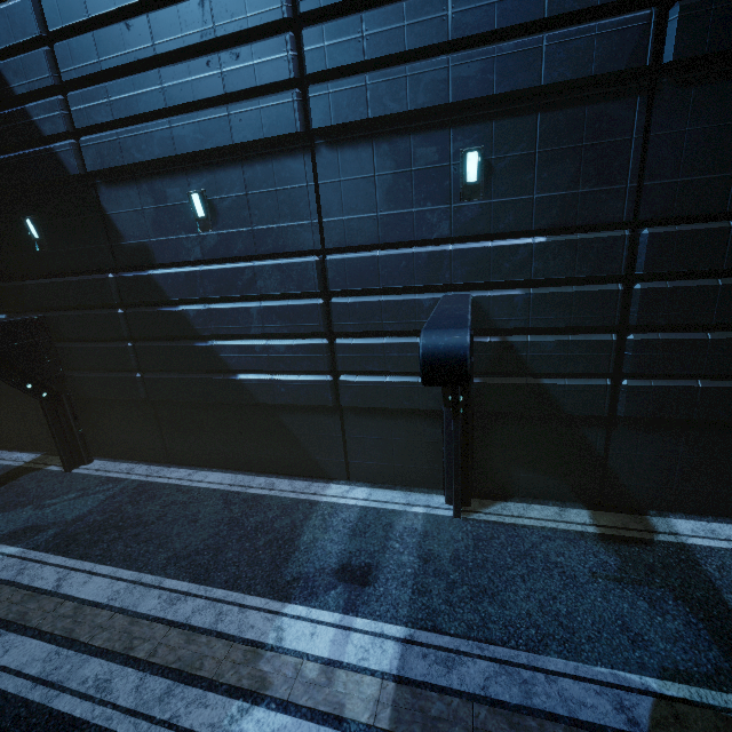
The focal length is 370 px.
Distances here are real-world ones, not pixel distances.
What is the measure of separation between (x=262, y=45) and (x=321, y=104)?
5.28 feet

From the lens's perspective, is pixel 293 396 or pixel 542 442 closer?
pixel 542 442

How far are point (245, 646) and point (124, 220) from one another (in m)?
9.90

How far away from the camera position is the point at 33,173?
9406 mm

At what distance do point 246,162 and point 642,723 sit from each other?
449 inches

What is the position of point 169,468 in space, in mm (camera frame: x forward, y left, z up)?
(11422, 6121, -3195)

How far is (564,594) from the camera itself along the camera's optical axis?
6.34 meters

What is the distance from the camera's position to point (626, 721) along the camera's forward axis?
15.2ft

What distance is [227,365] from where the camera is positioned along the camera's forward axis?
9617mm

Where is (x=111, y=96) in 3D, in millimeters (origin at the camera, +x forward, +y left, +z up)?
(8227, 5720, 6054)

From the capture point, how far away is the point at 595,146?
6.37 meters

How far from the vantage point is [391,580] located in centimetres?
689

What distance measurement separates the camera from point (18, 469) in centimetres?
1212

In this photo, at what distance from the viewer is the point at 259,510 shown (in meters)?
9.13

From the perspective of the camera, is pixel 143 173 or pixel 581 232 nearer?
pixel 581 232

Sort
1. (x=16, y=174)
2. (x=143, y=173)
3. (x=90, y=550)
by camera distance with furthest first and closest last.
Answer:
(x=16, y=174) > (x=143, y=173) > (x=90, y=550)

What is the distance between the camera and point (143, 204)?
357 inches

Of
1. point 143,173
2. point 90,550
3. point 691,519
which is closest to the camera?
point 691,519

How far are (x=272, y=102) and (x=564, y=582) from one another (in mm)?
10691

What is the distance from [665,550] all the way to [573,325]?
466cm

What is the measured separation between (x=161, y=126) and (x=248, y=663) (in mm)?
10564

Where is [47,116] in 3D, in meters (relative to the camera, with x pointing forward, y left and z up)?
(8.80, 7.66, 6.01)

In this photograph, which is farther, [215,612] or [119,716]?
[215,612]
